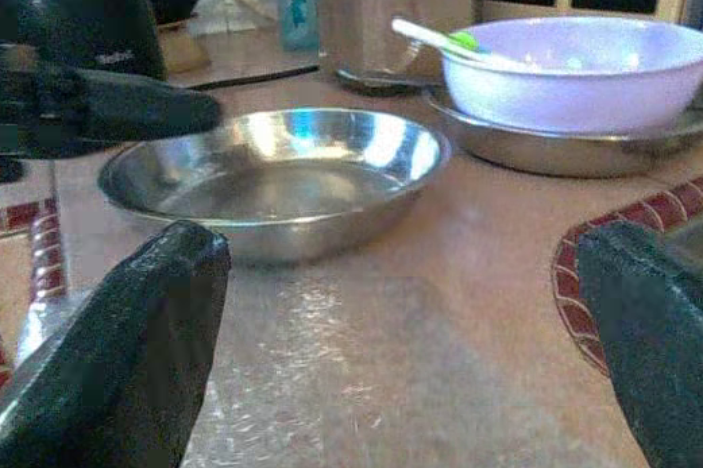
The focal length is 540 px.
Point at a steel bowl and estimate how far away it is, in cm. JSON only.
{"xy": [274, 171], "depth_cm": 31.7}
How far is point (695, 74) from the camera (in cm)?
26.5
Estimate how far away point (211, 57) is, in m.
0.67
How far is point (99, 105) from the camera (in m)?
0.21
